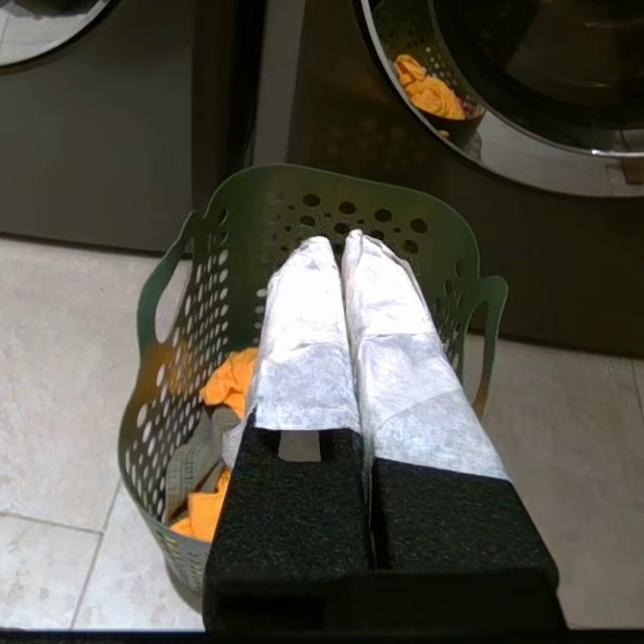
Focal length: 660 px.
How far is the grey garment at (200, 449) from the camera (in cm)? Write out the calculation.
True span: about 13.3 cm
Endpoints: (176, 515), (217, 407)
Span in pixels = sqrt((217 - 176)^2 + (515 - 407)^2) = 116 px
Depth = focal length * true span / span in pixels = 660 * 13.3 / 116 = 75.7 cm
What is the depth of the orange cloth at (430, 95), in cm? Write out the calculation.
True span: about 9.3 cm
Endpoints: (394, 66), (461, 119)
Span in pixels = sqrt((461 - 394)^2 + (119 - 66)^2) = 85 px
Depth = focal length * true span / span in pixels = 660 * 9.3 / 85 = 72.2 cm
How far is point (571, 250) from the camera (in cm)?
84.7
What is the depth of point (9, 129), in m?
0.855
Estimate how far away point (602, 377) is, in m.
0.995
